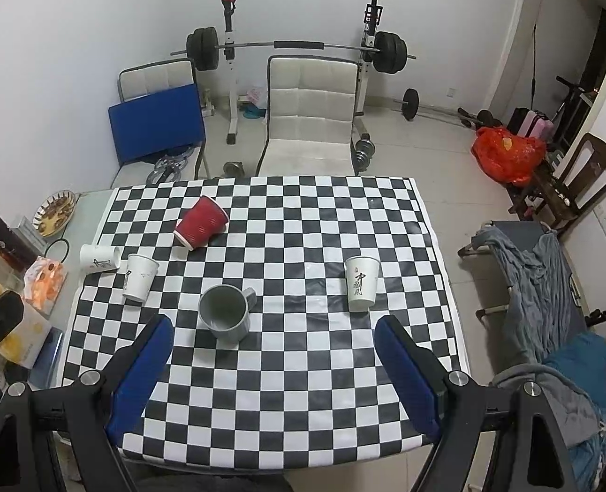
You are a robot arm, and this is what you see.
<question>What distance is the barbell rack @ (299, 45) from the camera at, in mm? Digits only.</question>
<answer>1597</answer>
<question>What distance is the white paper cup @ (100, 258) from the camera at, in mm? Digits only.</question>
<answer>537</answer>
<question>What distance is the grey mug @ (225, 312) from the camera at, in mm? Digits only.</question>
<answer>505</answer>
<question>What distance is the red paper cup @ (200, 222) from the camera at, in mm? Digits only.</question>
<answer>601</answer>
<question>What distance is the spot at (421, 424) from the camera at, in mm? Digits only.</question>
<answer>73</answer>
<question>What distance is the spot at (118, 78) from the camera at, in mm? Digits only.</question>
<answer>1041</answer>
